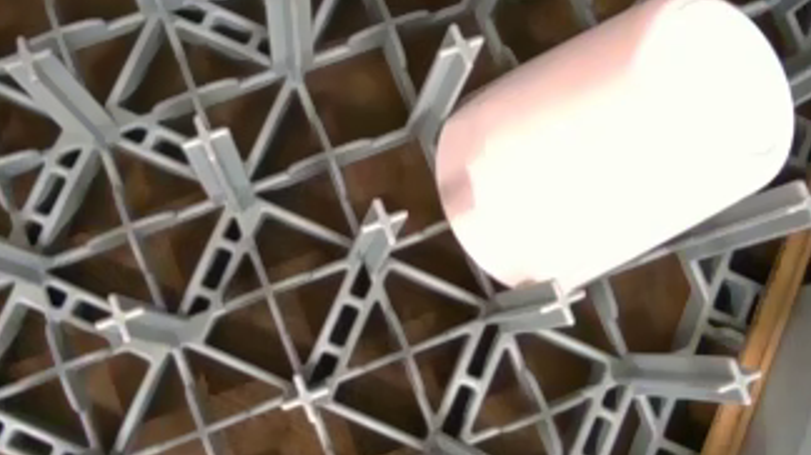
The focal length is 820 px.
The pink cup at pixel <614, 133> — how wide is it in reality? -> approx. 62mm
What depth does the camera see the pink cup at pixel <614, 133> at? -> approx. 209mm
How much does the pink cup at pixel <614, 133> measure along its longest side? -> approx. 103mm
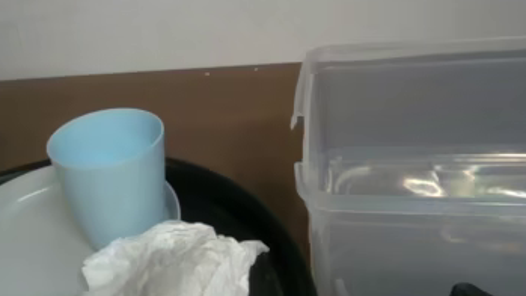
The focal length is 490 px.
The blue cup at pixel <112, 169> — how wide is it in reality? -> approx. 66mm
What depth does the camera see the blue cup at pixel <112, 169> at? -> approx. 290mm
